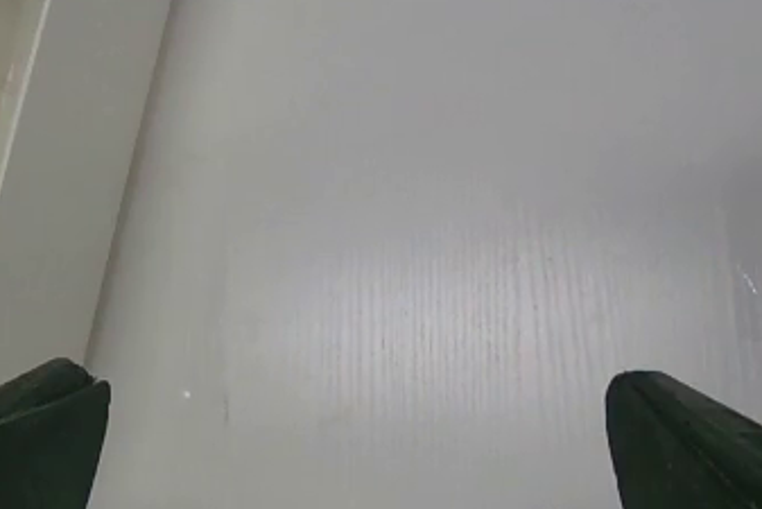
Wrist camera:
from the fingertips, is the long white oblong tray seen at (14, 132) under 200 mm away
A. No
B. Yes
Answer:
A.
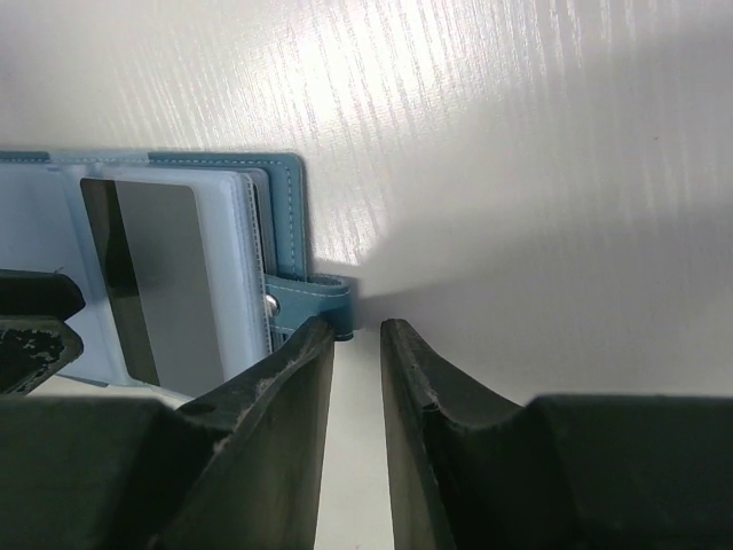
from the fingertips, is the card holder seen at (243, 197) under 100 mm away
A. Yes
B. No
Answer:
A.
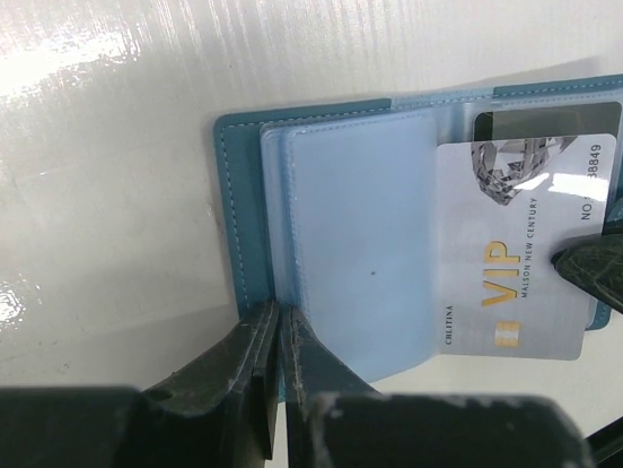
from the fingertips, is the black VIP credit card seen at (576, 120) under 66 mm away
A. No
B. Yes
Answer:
A.
